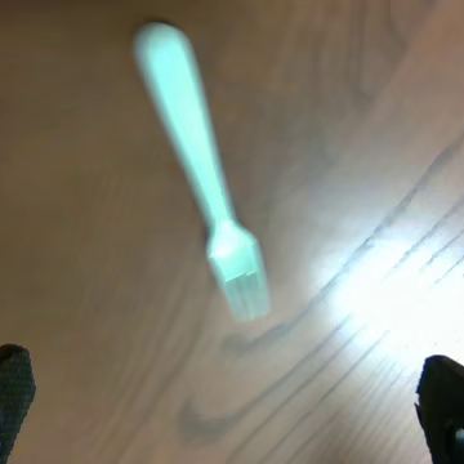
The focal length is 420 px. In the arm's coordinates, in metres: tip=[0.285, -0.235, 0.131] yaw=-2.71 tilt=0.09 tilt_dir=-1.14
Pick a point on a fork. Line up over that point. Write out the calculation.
Fork: at (164, 50)
Spot straight below the gripper: (223, 210)
Gap right in the picture ~ -0.028 m
Gap up in the picture ~ 0.079 m
Picture right, in the arm's axes = (cos(yaw), sin(yaw)) = (cos(-2.71), sin(-2.71)) = (-0.908, -0.418)
Picture up, in the arm's axes = (-sin(yaw), cos(yaw)) = (0.418, -0.908)
Move = gap right * picture right + gap up * picture up = -0.028 * (-0.908, -0.418) + 0.079 * (0.418, -0.908) = (0.058, -0.060) m
Goal = tip + move = (0.285, -0.235) + (0.058, -0.060) = (0.343, -0.295) m
Distance to move = sqrt(0.058**2 + (-0.060)**2) = 0.083 m
Lined up already (within 0.02 m)? 0.083 >= 0.02, so no
